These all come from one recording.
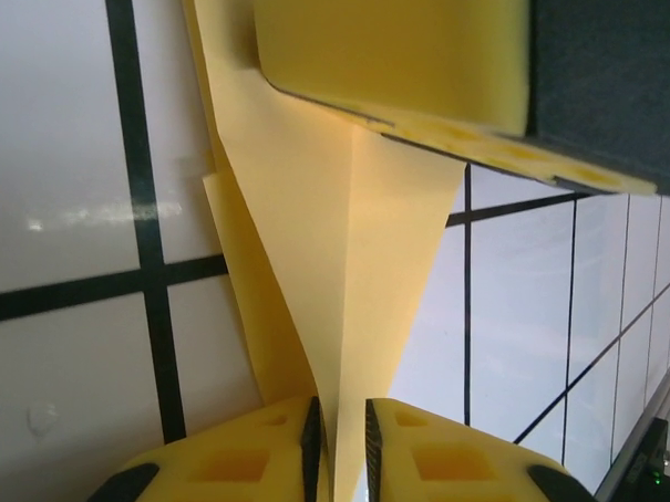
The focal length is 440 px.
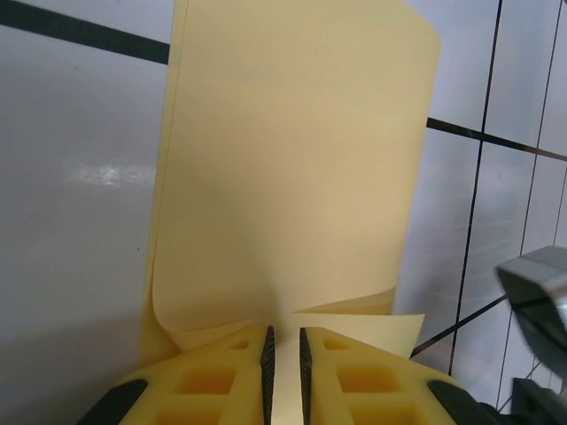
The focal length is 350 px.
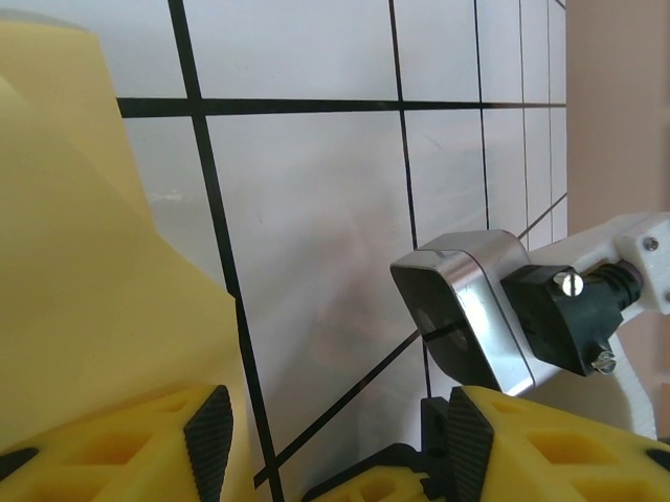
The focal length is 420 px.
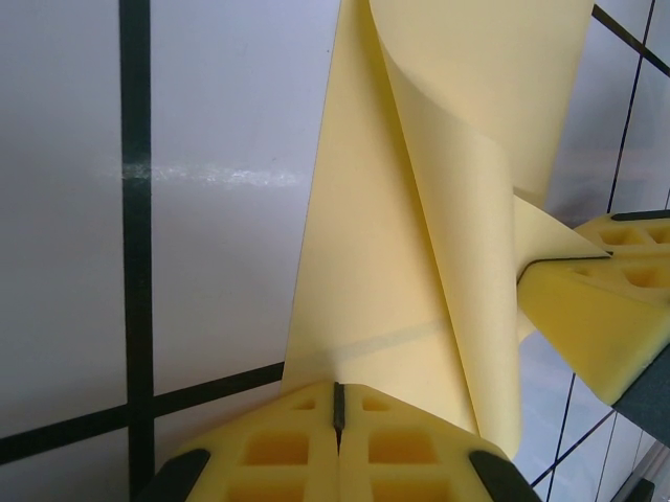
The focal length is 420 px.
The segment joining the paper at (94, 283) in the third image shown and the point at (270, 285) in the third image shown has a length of five centimetres.
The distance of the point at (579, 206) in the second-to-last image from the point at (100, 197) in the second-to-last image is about fifty-nine centimetres.
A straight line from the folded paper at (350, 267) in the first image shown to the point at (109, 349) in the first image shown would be five centimetres long.
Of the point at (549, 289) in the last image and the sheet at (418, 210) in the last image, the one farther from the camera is the point at (549, 289) in the last image.
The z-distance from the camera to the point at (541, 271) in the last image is twelve centimetres.
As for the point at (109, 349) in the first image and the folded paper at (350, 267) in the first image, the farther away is the folded paper at (350, 267) in the first image.
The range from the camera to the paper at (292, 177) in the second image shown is nine centimetres.
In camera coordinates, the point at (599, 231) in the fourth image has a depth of thirteen centimetres.
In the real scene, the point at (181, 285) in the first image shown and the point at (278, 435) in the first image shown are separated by three centimetres, point to point.
